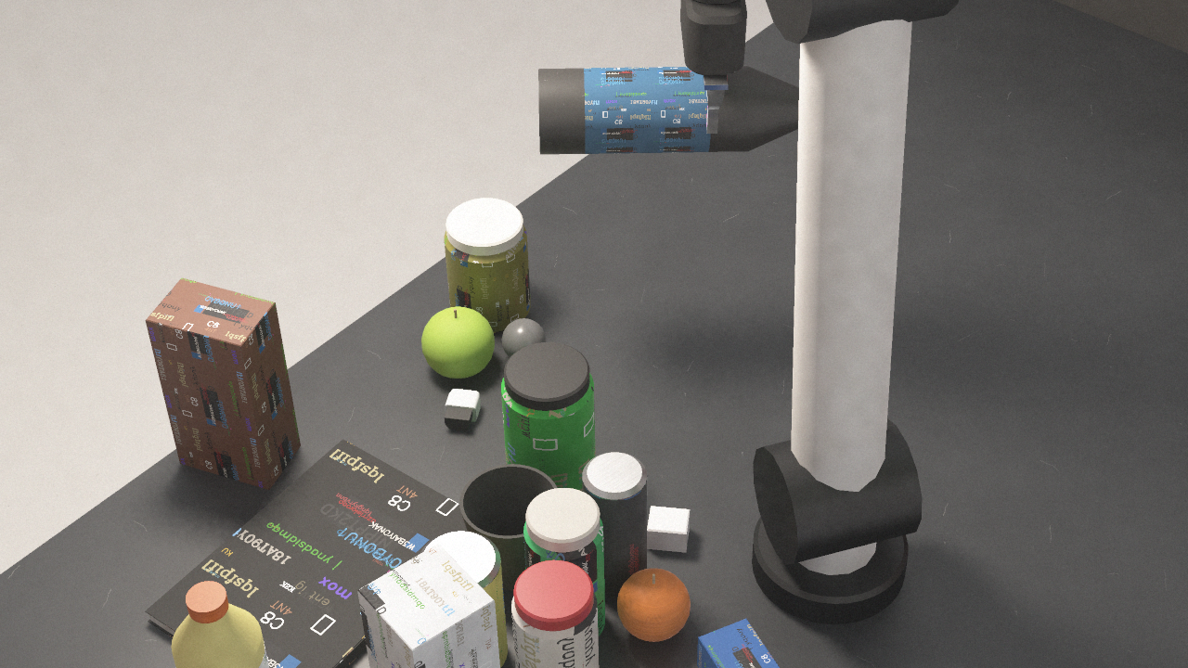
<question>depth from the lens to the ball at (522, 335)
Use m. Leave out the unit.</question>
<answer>1.78</answer>
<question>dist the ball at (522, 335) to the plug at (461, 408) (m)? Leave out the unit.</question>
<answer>0.10</answer>
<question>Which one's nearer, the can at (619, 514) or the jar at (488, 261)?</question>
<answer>can</answer>
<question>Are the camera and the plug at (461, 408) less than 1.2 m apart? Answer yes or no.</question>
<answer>No.</answer>
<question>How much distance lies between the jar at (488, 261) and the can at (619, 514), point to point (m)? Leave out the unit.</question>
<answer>0.36</answer>
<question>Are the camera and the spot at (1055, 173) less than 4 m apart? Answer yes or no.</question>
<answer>Yes.</answer>
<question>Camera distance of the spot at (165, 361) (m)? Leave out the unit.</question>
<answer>1.62</answer>
